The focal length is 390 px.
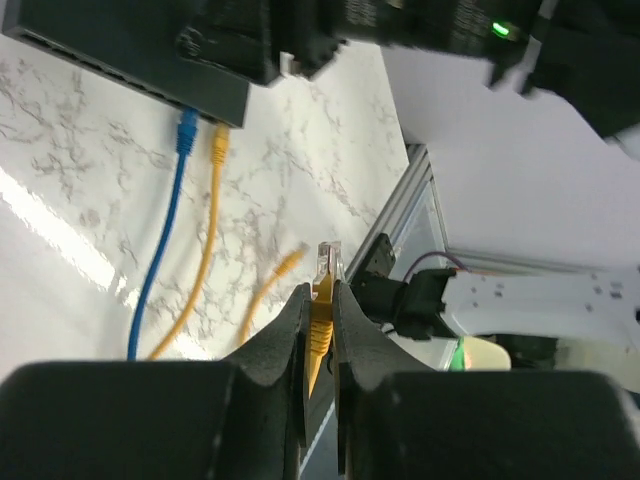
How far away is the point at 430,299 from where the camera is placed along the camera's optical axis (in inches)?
18.40

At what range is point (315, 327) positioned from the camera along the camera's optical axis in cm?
14.3

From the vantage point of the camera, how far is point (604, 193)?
24.39 inches

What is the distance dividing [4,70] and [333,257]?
218mm

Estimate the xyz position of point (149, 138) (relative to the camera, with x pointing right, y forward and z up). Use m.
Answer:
(-0.131, 0.289, 0.077)

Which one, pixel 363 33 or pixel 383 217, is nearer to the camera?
pixel 363 33

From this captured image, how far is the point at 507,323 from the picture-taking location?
0.411 m

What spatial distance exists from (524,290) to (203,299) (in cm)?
31.6

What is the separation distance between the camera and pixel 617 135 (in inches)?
7.80

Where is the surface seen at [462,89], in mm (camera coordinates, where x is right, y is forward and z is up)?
(211, 602, 236)

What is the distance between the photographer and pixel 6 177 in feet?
0.729

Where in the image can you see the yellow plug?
(327, 260)

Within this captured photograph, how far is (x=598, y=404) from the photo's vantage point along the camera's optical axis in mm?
31

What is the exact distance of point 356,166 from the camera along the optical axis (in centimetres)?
53.0

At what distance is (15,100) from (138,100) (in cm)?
7.4

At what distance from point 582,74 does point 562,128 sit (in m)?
0.474

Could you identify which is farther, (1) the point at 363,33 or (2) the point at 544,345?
(2) the point at 544,345

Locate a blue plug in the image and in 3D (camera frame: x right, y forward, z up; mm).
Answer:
[186,128], at (-105, 293, 85)
